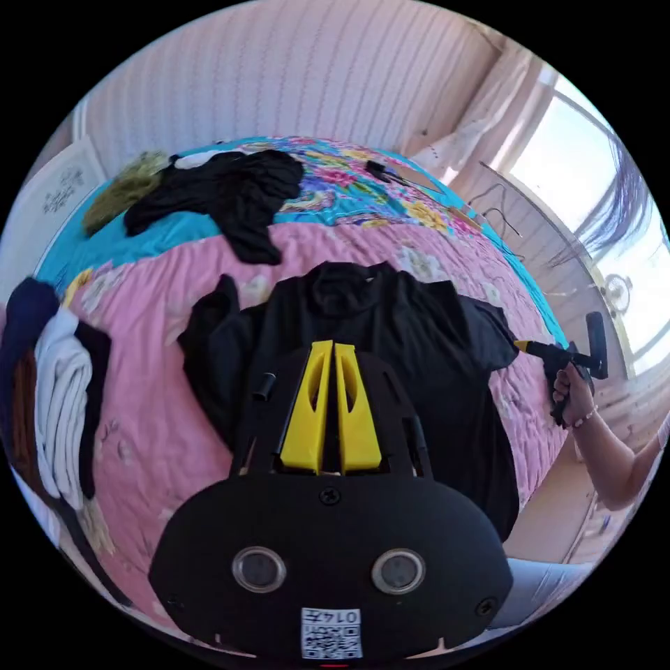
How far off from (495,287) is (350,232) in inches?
19.61

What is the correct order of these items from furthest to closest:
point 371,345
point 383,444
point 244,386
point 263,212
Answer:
point 263,212, point 371,345, point 244,386, point 383,444

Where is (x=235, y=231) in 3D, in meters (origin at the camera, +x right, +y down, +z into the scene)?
(-0.216, -0.234, 0.344)

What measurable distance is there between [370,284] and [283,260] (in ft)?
0.550

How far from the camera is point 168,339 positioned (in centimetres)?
23.2

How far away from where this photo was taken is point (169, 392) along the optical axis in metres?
0.205

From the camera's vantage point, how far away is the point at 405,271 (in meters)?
0.362

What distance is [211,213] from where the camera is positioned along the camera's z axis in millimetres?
369

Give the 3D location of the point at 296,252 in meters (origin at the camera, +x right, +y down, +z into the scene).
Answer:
(-0.079, -0.172, 0.353)

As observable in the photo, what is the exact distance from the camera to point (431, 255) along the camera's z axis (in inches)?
18.15

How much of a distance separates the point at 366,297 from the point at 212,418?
0.960ft

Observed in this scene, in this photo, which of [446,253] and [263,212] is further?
[446,253]

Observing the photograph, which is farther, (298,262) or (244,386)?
(298,262)

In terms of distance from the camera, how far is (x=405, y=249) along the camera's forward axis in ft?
1.447

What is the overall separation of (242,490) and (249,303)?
28.8cm

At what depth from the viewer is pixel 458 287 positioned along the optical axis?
431mm

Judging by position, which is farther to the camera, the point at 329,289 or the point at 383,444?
the point at 329,289

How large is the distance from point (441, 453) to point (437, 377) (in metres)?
0.129

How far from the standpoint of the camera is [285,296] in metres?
0.279

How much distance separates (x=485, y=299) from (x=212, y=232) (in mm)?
719

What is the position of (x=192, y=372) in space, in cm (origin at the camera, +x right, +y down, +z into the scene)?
(-19.6, 4.0, 22.0)

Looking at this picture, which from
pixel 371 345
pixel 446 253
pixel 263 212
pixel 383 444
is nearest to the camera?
pixel 383 444

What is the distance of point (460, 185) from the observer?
4.020 feet
